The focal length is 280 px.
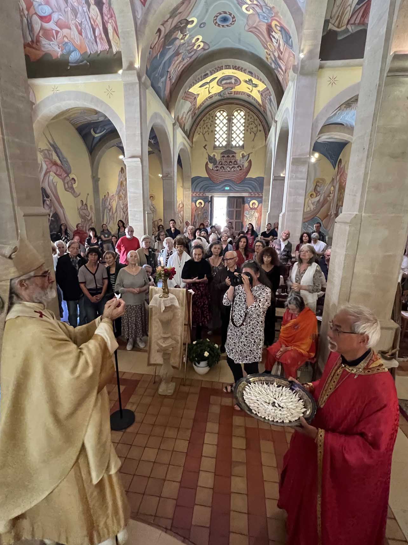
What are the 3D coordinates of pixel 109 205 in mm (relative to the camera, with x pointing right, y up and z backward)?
(-5781, 4066, -16814)

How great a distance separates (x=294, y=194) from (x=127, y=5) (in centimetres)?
704

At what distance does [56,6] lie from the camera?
27.2ft

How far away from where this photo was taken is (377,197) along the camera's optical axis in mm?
3294

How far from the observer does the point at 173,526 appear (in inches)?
88.6

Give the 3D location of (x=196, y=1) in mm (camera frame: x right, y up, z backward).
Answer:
(-257, 8794, -9061)

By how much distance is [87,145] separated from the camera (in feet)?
49.9

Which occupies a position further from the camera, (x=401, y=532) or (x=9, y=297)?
(x=401, y=532)

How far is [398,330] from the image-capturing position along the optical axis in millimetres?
3545

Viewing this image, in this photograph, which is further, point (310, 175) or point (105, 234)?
point (310, 175)

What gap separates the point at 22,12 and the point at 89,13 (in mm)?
2193

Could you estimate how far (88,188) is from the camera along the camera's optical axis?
15.3m

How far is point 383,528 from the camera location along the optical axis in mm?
1617

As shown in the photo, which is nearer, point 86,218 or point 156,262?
point 156,262

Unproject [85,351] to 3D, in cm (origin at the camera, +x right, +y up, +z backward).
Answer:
(-65, -43, -150)

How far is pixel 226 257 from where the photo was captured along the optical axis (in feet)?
13.1

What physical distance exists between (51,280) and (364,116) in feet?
12.5

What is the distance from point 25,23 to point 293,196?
33.1ft

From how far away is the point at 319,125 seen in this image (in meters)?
8.51

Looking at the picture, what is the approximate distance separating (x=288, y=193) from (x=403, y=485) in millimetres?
7817

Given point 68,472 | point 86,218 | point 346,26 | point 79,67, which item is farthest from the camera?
point 86,218

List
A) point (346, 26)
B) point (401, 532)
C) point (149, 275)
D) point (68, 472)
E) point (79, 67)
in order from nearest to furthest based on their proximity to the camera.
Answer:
point (68, 472)
point (401, 532)
point (149, 275)
point (346, 26)
point (79, 67)

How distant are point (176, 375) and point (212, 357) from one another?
635 mm
